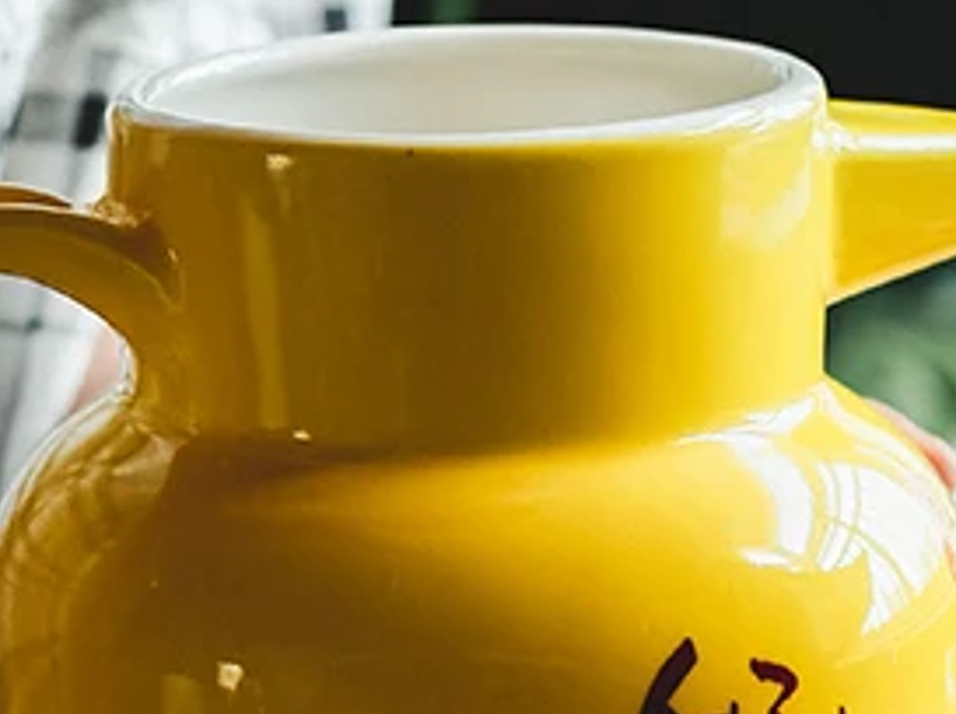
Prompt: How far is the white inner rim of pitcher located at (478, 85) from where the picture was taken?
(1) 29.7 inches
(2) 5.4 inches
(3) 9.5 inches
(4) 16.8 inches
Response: (1)

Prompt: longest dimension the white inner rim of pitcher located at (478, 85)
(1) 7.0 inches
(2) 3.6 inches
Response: (2)

